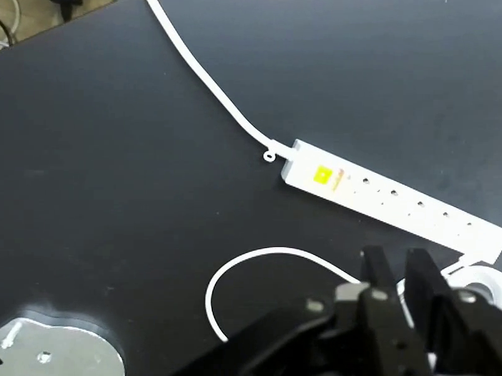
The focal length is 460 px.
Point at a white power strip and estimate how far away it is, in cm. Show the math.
Location: (317, 172)
Opposite edges: (387, 223), (403, 184)
Span in the image = √((403 − 387)² + (223 − 184)²) = 42 px
True span ≈ 5.3 cm
Depth = focal length × true span ÷ span in the image = 460 × 5.3 ÷ 42 = 58.0 cm
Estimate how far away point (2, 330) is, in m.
0.526
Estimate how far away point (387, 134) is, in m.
0.574
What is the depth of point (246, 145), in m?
0.538
